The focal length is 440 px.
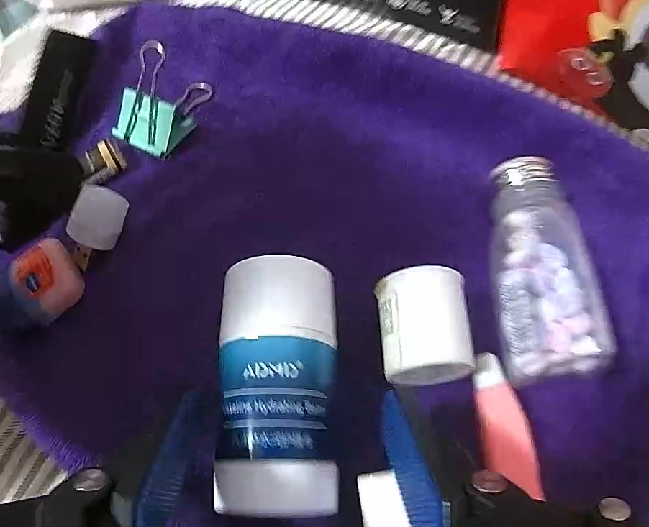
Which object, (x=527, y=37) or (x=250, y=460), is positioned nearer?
(x=250, y=460)

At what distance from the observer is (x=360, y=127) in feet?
0.667

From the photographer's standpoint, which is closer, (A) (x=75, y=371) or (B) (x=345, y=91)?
(A) (x=75, y=371)

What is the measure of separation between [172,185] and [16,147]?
84 mm

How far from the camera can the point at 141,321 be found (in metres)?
0.162

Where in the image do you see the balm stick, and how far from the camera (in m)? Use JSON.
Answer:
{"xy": [278, 383], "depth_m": 0.114}

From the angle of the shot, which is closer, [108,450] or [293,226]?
[108,450]

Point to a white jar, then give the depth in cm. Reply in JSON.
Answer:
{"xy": [425, 326], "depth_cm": 12.8}

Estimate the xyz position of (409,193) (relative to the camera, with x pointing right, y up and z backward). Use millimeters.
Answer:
(36, 30, -185)

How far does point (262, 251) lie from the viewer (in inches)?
6.88

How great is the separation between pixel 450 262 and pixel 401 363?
6.0 cm

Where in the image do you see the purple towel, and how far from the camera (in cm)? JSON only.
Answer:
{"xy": [353, 139], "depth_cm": 20.1}

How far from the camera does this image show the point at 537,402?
0.140 metres

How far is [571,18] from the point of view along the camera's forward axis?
0.175 metres

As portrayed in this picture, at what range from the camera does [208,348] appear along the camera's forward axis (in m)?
0.156

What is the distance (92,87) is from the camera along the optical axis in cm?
21.9

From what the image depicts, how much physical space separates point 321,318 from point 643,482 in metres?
0.138

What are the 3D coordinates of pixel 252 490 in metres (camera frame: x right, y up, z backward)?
(-0.018, -0.058, -0.102)

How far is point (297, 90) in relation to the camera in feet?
0.701
